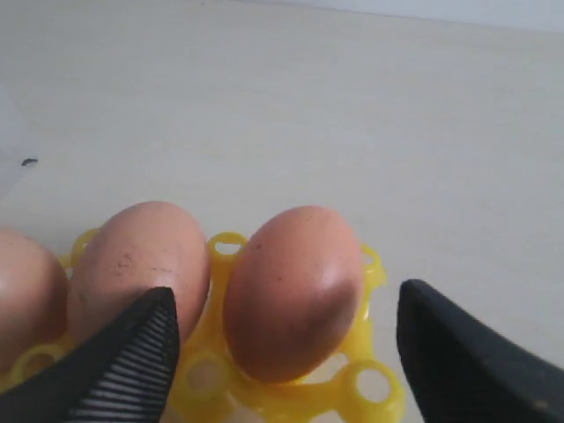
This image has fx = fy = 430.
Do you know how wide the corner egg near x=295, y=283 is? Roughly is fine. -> 40 millimetres.
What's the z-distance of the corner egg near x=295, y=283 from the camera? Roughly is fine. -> 122 millimetres.
